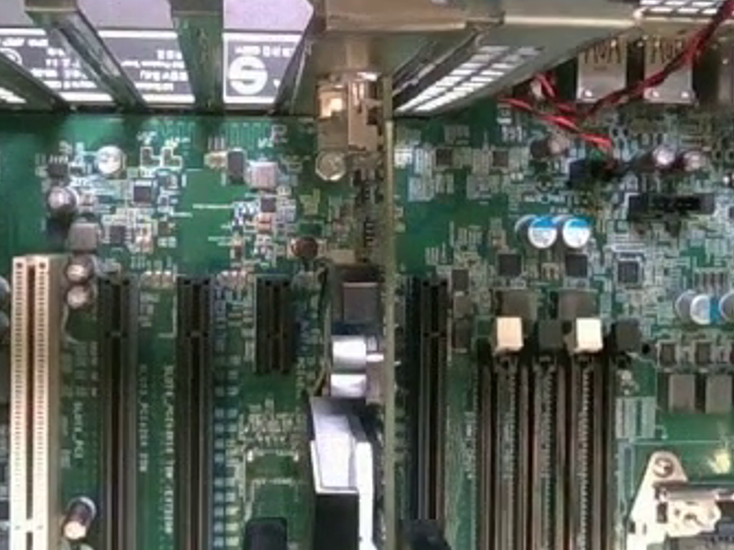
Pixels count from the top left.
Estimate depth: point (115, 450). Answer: Approx. 22.4 centimetres
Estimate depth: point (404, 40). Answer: Approx. 13.1 centimetres
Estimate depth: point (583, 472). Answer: Approx. 24.5 centimetres
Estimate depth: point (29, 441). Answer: Approx. 21.3 centimetres
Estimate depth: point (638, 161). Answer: Approx. 23.9 centimetres
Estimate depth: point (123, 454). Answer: Approx. 22.5 centimetres
